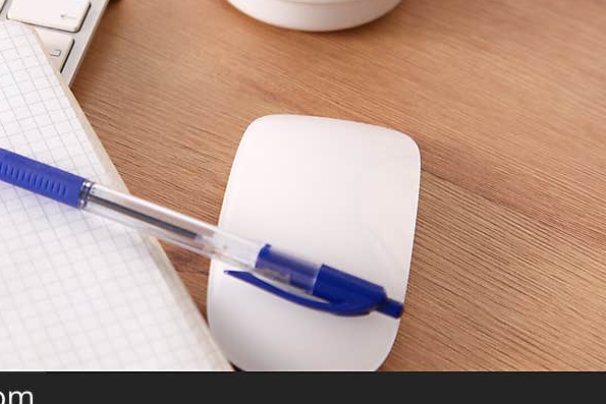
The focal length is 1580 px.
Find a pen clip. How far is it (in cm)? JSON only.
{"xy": [306, 299], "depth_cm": 46.4}
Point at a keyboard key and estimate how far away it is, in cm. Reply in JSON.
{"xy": [48, 8], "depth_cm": 56.5}
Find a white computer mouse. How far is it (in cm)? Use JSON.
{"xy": [320, 225], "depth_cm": 48.2}
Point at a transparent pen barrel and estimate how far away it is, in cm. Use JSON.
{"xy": [170, 226], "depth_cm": 47.6}
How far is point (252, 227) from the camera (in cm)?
48.4
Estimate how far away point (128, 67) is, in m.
0.571
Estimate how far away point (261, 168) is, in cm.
49.9
